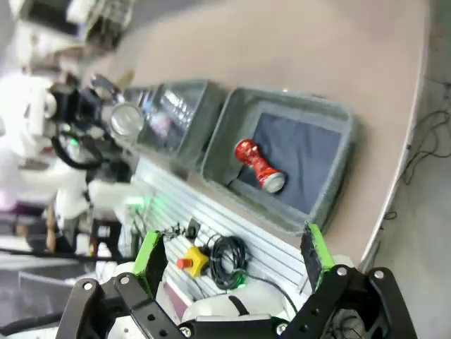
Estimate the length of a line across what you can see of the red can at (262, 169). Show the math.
Actual size ≈ 13.3 cm
Endpoints: (238, 142), (280, 189)
Size in the image = √((280 - 238)² + (189 - 142)²) = 63 px
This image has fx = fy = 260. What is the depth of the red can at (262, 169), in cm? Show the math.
Distance = focal length × actual size / size in the image = 260 × 13.3 / 63 = 54.9 cm
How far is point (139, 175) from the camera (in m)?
1.242
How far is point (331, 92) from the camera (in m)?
0.461
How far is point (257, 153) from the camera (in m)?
0.528
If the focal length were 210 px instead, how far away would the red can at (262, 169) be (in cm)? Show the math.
Distance = focal length × actual size / size in the image = 210 × 13.3 / 63 = 44.3 cm
